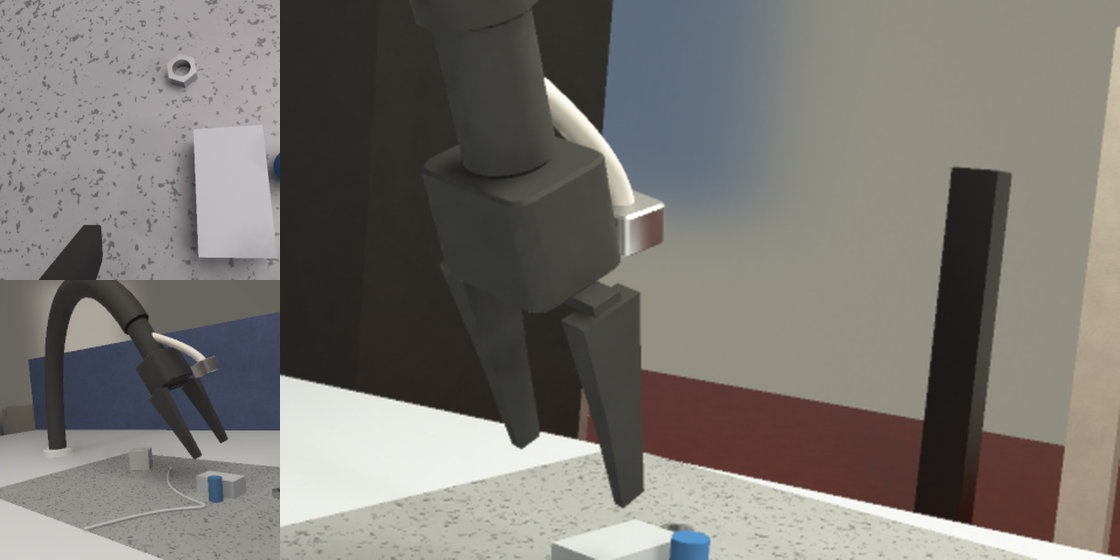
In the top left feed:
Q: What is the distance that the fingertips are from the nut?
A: 13.0 cm
